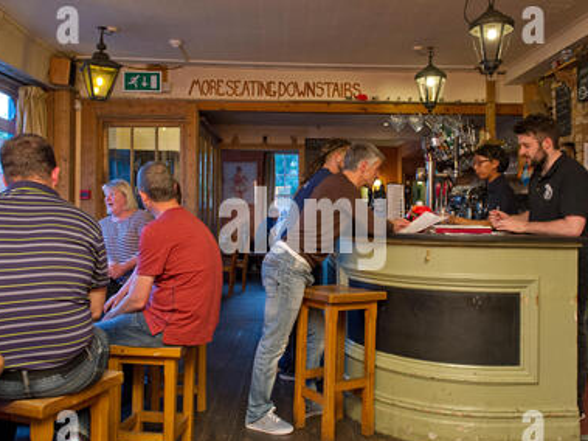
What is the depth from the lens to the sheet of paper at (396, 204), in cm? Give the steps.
Opposite edges: (395, 184), (395, 219)
Physical span across the line of sight ≈ 27.2 cm
Apparent span = 219 − 184 = 35 px
Focal length ≈ 540 px
Distance from the camera = focal length × physical span ÷ apparent span = 540 × 27.2 ÷ 35 = 419.7 cm
